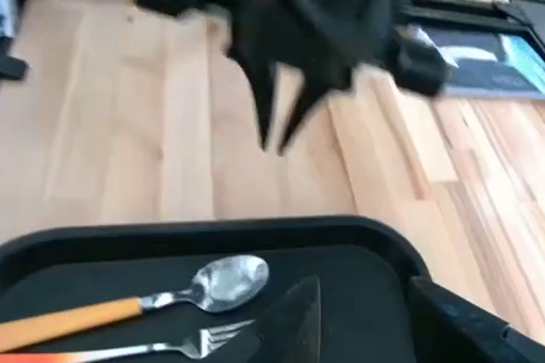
Q1. In standard image coordinates, is the x value of the handle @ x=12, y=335 greater than half the image width?
A1. no

Q2. Is the tray @ x=73, y=267's pixel x-coordinate less than half the image width?
A2. yes

